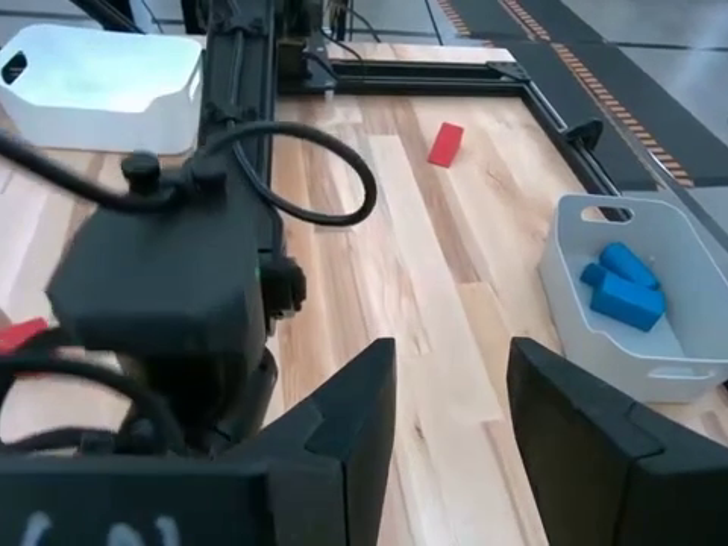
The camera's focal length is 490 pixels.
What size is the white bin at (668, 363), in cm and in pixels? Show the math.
True size ≈ 21.6 cm
Edges: (568, 195), (696, 396)
Apparent size = √((696 - 568)² + (396 - 195)²) = 238 px
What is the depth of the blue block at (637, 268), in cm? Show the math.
True size ≈ 5.9 cm
Edges: (604, 250), (657, 279)
Apparent size = √((657 - 604)² + (279 - 250)²) = 60 px
Depth = focal length × true size / apparent size = 490 × 5.9 / 60 = 48.2 cm
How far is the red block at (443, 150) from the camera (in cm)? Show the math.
True size ≈ 5.6 cm
Edges: (439, 164), (452, 125)
Apparent size = √((452 - 439)² + (164 - 125)²) = 41 px
Depth = focal length × true size / apparent size = 490 × 5.6 / 41 = 66.9 cm
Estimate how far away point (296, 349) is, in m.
0.423
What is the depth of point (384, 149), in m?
0.644
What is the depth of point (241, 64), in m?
0.307
